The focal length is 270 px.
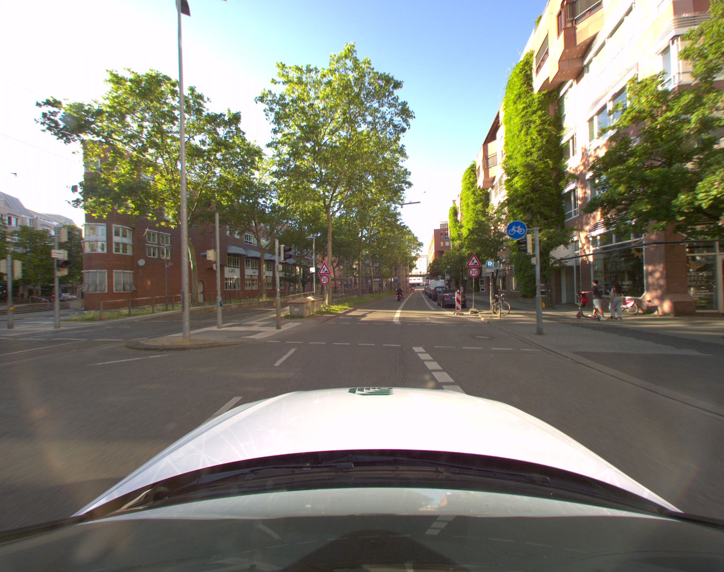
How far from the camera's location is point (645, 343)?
706cm

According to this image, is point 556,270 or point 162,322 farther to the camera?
point 556,270

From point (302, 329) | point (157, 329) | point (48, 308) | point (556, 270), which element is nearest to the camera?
point (302, 329)

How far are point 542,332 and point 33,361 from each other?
13.0m

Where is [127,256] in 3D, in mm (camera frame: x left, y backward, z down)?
(26874, -30343, -3054)

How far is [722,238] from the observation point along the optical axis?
376 inches

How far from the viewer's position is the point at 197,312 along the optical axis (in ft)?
61.6

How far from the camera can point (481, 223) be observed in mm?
28209

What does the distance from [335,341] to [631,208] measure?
33.6 feet

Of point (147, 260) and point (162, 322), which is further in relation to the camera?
point (147, 260)

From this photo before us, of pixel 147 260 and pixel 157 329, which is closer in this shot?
pixel 157 329

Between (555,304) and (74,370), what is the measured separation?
2059 cm

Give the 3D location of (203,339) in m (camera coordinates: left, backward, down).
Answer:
(4.70, -7.77, 1.57)

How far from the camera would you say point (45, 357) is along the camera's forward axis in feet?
20.9

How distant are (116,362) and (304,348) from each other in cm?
384

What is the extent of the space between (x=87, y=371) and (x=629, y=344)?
12253 mm

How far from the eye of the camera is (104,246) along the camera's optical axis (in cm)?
2871

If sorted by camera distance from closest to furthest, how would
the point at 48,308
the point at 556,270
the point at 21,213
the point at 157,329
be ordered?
1. the point at 157,329
2. the point at 556,270
3. the point at 48,308
4. the point at 21,213

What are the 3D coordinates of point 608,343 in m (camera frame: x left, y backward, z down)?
(-6.29, -7.07, 1.53)

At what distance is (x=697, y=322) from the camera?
10.1 m

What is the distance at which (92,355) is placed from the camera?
641 cm

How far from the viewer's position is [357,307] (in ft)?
65.7

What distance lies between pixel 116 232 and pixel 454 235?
187 feet
